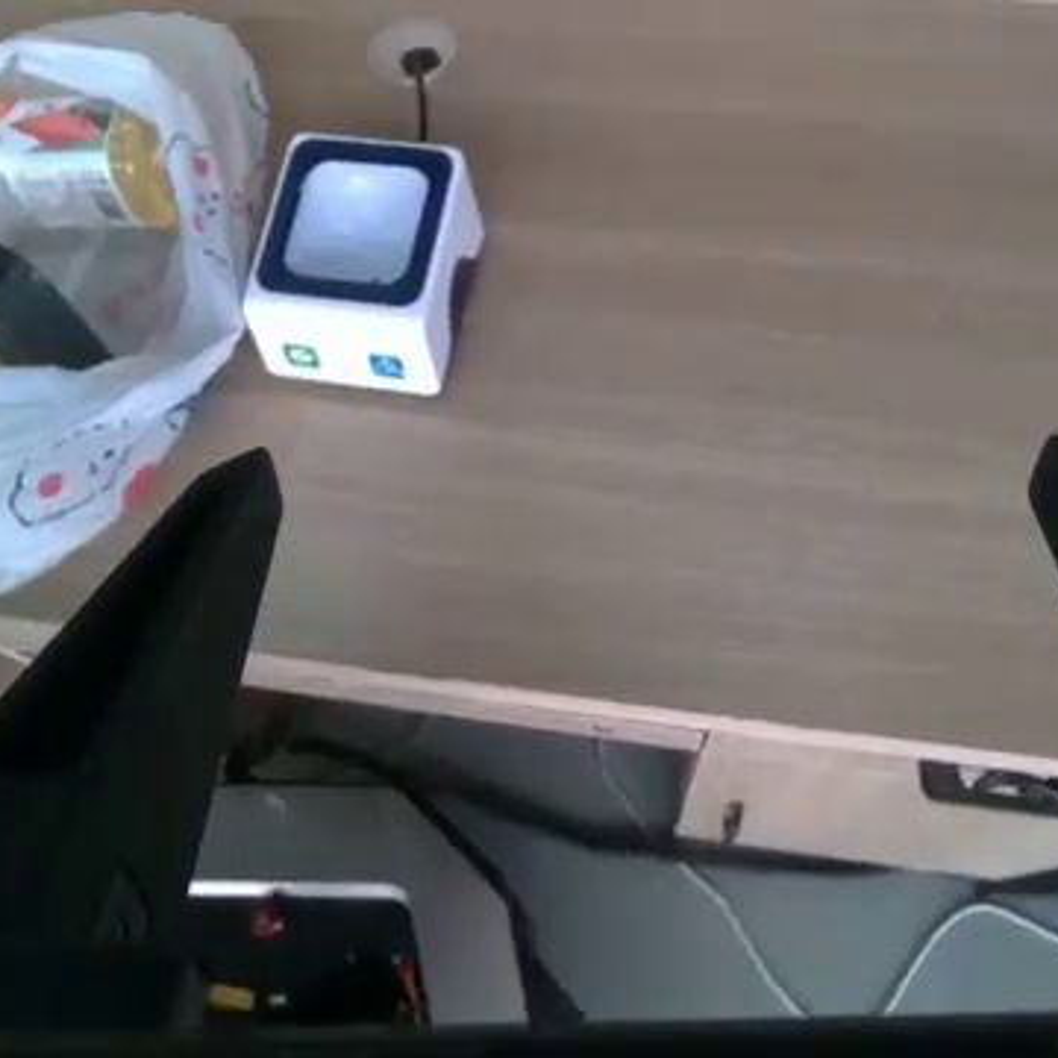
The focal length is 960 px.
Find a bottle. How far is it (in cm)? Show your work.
Location: (54, 163)
Edges: (7, 98), (7, 218)
Apparent span = 218 - 98 = 120 px
Actual span ≈ 6.3 cm
Depth = focal length × actual span / apparent span = 960 × 6.3 / 120 = 50.4 cm
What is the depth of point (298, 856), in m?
1.034
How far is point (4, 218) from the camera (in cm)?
53.2
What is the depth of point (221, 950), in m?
0.979
